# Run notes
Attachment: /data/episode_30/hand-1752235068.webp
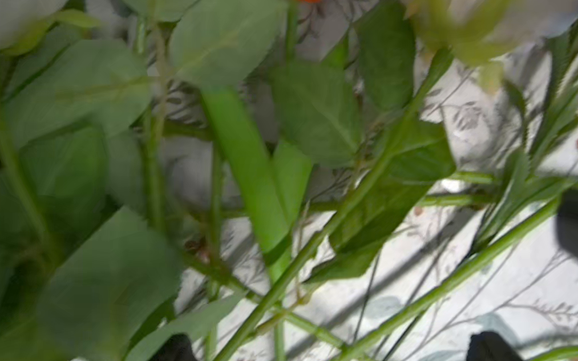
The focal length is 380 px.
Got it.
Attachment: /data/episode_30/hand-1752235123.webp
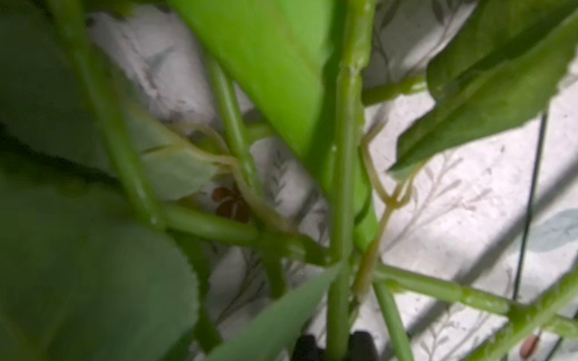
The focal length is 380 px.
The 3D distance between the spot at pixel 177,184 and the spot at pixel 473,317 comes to 9.2 cm.
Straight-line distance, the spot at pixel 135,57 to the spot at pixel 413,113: 7.4 cm.
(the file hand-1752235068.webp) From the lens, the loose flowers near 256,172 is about 15.9 cm away.
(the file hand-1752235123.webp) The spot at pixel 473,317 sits 11.4 cm from the camera.
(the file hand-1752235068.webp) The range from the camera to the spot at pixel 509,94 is 18.1 cm.
